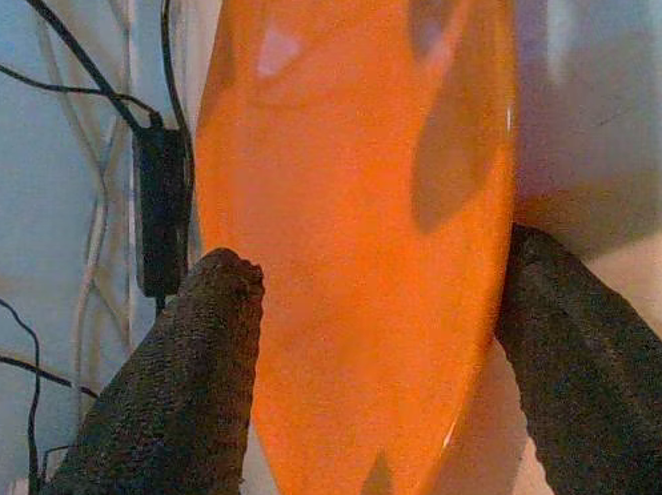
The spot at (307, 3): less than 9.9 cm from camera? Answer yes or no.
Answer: no
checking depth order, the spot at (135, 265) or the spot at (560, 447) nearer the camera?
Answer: The closer one is the spot at (560, 447).
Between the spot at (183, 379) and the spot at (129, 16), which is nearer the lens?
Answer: The spot at (183, 379), by the look of it.
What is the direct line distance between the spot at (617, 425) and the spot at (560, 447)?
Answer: 1.5 cm or so.
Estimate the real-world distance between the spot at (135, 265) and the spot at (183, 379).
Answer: They're about 41.5 cm apart.
